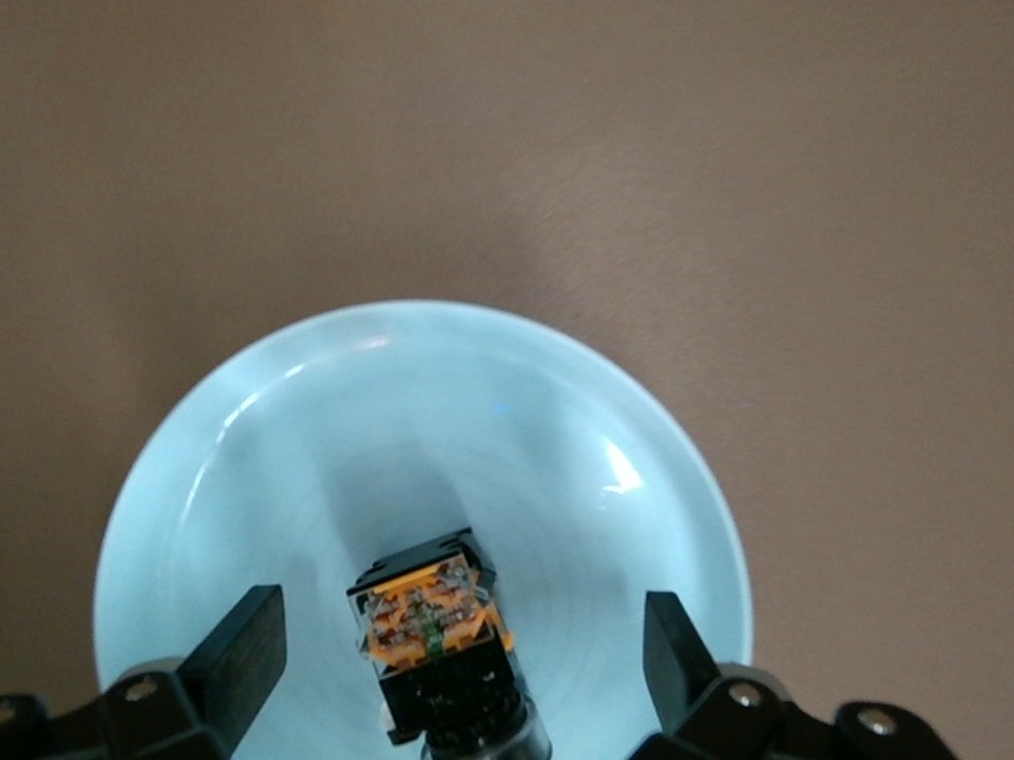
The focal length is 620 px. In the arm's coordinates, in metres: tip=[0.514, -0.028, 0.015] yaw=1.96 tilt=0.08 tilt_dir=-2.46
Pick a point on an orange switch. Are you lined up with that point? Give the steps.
Orange switch: pixel (436, 634)
Where the gripper would land: (470, 605)
Offset right in the picture ≈ -0.008 m
Offset up in the picture ≈ -0.003 m
Picture right, in the arm's axes = (cos(yaw), sin(yaw)) = (cos(1.96), sin(1.96)) = (-0.379, 0.925)
Picture up, in the arm's axes = (-sin(yaw), cos(yaw)) = (-0.925, -0.379)
Move = offset right × picture right + offset up × picture up = -0.008 × (-0.379, 0.925) + (-0.003) × (-0.925, -0.379) = (0.006, -0.006) m
Goal = tip + move = (0.514, -0.028) + (0.006, -0.006) = (0.520, -0.034) m
Length of the move = √(0.006² + (-0.006)²) = 0.008 m
Lined up (within 0.02 m)? 0.008 < 0.02, so yes
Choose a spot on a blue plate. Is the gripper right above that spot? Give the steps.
Blue plate: pixel (317, 459)
Where the gripper would land: (470, 605)
Offset right in the picture ≈ -0.047 m
Offset up in the picture ≈ 0.036 m
Picture right, in the arm's axes = (cos(yaw), sin(yaw)) = (cos(1.96), sin(1.96)) = (-0.379, 0.925)
Picture up, in the arm's axes = (-sin(yaw), cos(yaw)) = (-0.925, -0.379)
Move = offset right × picture right + offset up × picture up = -0.047 × (-0.379, 0.925) + 0.036 × (-0.925, -0.379) = (-0.015, -0.057) m
Goal = tip + move = (0.514, -0.028) + (-0.015, -0.057) = (0.499, -0.085) m
Length of the move = √((-0.015)² + (-0.057)²) = 0.059 m
Lined up (within 0.02 m)? 0.059 ≥ 0.02, so no
